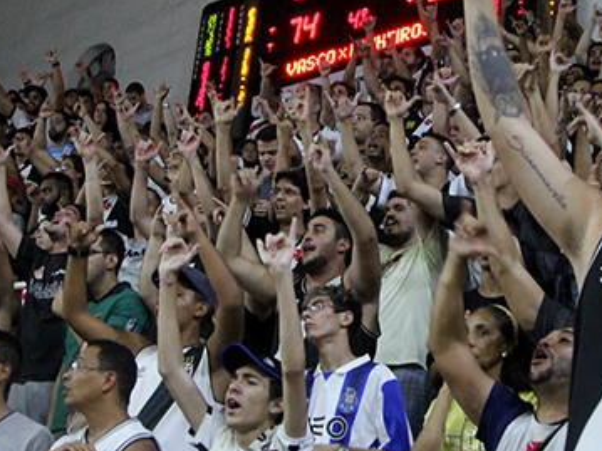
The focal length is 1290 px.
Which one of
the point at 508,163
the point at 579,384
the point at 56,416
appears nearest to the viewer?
the point at 579,384

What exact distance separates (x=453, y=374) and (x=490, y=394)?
130 mm

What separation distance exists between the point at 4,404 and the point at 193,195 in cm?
217

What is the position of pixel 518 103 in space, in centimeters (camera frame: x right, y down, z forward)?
(47, -27, 278)

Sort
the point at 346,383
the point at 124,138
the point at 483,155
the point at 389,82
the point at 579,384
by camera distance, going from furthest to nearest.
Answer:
the point at 124,138
the point at 389,82
the point at 346,383
the point at 483,155
the point at 579,384

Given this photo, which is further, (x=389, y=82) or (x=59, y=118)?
(x=59, y=118)

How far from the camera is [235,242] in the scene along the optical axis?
568 centimetres

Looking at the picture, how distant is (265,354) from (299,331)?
159cm

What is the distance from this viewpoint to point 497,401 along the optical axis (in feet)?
12.2

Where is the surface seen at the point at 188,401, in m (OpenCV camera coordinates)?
(-0.41, 0.65, 4.85)

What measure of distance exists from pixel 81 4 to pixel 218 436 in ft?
34.1

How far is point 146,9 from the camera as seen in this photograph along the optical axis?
532 inches

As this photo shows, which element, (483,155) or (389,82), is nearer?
(483,155)

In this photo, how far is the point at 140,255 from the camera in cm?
730

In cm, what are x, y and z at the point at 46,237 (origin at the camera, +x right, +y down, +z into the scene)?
(-133, 6, 689)

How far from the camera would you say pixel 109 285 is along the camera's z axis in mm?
6330

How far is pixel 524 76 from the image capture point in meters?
4.18

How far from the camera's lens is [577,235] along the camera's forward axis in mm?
2521

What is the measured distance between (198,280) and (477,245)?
111 inches

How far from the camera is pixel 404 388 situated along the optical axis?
4.97m

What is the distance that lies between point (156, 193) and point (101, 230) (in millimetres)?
1506

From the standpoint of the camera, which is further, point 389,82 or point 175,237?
point 389,82

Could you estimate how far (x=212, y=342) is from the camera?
207 inches
